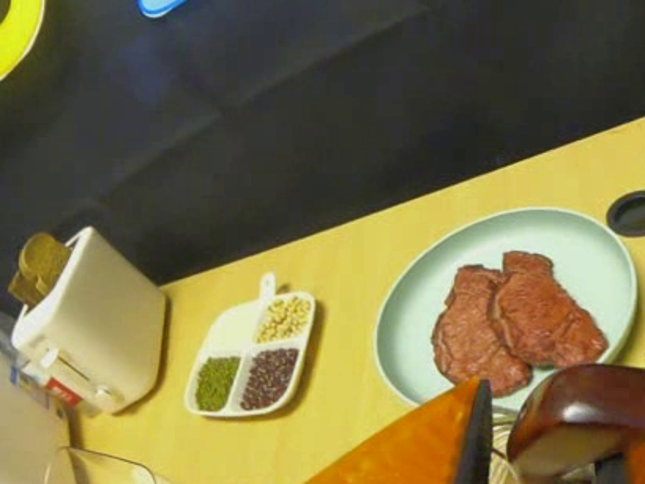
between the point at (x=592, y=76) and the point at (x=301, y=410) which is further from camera The point at (x=592, y=76).
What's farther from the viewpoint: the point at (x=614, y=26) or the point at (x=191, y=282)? The point at (x=191, y=282).
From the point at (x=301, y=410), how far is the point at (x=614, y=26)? About 21.2 in.
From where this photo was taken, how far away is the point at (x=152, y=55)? About 23.9 in.
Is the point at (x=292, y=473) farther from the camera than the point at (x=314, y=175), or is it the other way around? The point at (x=314, y=175).
